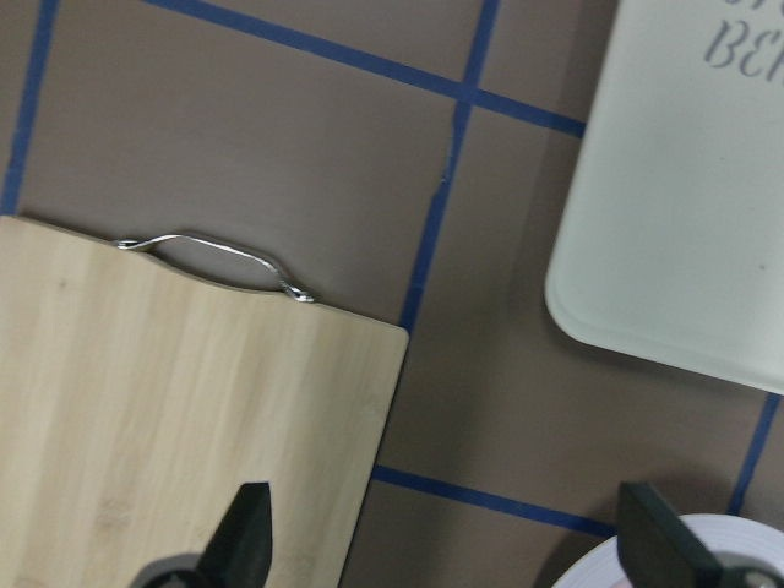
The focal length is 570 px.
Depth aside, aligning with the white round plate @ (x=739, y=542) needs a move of 193 mm to the right and 110 mm down.
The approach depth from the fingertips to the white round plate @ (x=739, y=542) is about 169 mm.
